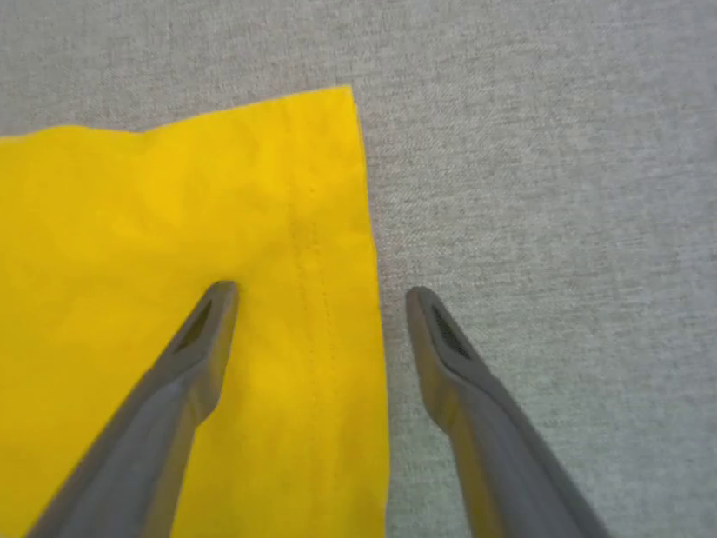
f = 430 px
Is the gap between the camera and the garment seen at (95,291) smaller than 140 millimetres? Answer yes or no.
yes
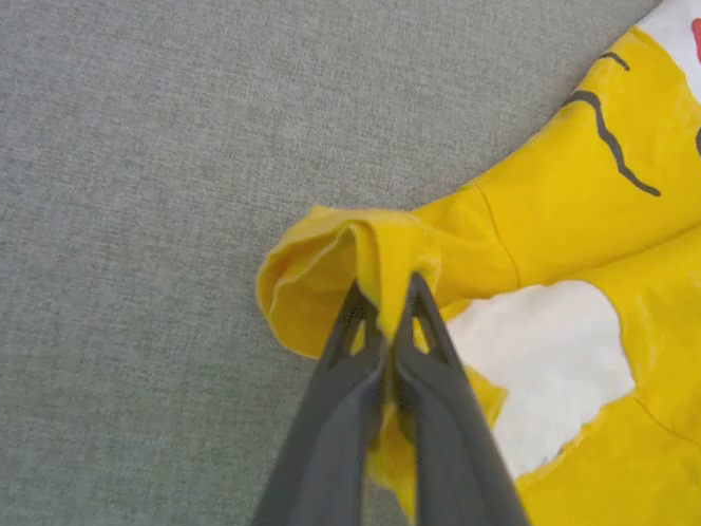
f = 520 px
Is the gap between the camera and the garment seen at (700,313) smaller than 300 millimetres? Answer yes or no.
yes
